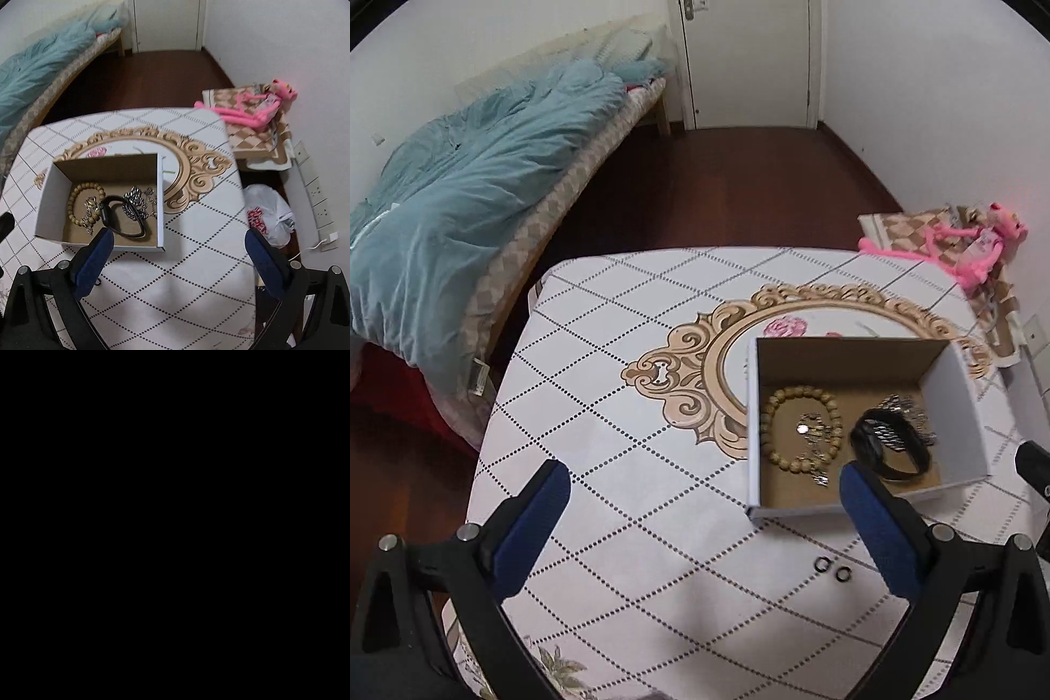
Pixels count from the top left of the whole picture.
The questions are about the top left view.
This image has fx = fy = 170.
The spot at <214, 45> has a depth from the camera of 139.4 cm.
Seen from the camera, the spot at <270, 239> lies further off than the open cardboard box at <51, 194> by about 30.0 cm.
Taking depth into account, the white plastic bag at <269, 213> and the spot at <270, 239> are 10.2 cm apart.
